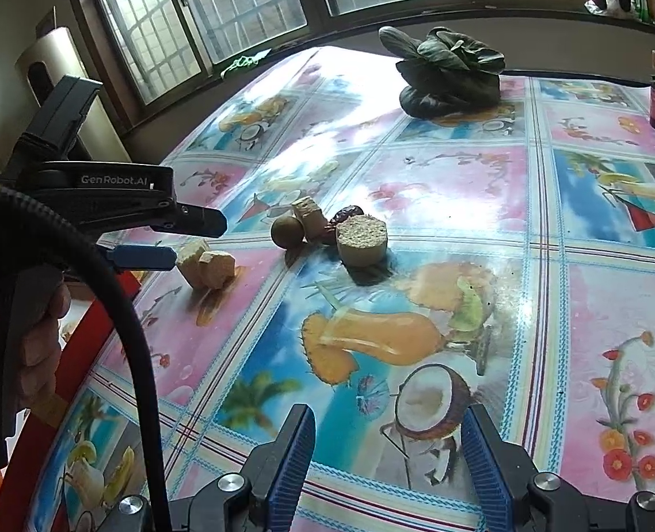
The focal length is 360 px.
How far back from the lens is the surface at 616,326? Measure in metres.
~0.116 metres
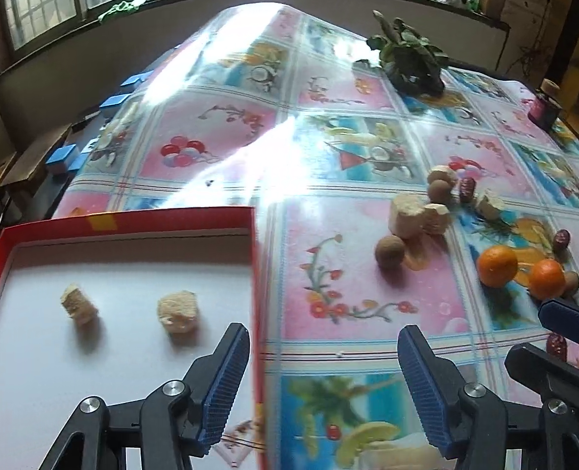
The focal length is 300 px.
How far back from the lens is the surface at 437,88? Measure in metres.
~0.407 metres
